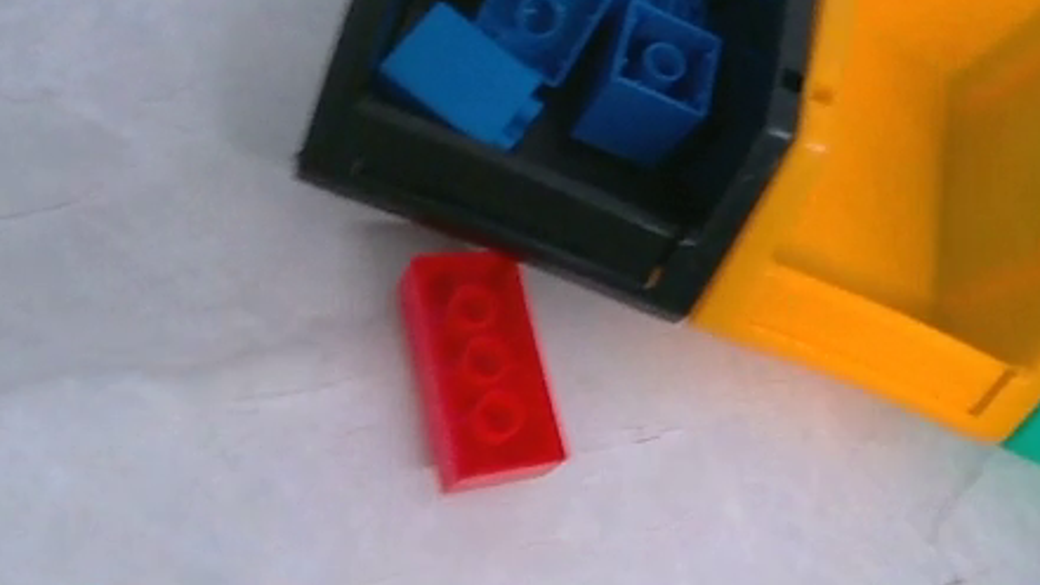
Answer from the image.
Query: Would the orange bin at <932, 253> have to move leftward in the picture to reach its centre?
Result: yes
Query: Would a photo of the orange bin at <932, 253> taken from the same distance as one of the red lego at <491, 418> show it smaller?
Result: no
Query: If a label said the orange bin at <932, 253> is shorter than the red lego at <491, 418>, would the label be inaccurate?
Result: yes
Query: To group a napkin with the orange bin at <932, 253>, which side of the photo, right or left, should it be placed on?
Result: right
